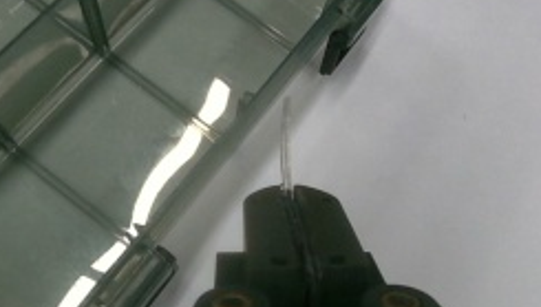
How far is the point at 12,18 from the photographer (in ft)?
0.581

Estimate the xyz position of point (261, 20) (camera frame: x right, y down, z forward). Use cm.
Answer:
(-0.4, -5.2, 19.6)

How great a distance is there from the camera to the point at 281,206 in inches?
4.00

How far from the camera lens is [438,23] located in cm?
21.4

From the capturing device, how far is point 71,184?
161mm

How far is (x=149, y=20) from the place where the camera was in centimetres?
18.6

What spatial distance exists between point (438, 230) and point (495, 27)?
3.83 inches

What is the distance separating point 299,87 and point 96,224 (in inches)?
3.63

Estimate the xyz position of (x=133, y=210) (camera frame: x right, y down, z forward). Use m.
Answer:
(-0.048, 0.020, 0.162)

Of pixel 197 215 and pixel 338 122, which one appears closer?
pixel 197 215

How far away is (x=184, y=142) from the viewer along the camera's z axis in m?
0.174

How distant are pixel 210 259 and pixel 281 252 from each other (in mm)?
84

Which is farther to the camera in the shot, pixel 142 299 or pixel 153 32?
pixel 153 32

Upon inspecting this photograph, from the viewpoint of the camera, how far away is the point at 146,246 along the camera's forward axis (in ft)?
0.405

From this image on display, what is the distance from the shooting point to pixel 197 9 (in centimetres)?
19.2

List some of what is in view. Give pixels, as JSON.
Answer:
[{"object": "thin clear strip", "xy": [285, 140]}]

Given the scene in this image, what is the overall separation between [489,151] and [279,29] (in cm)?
9.7
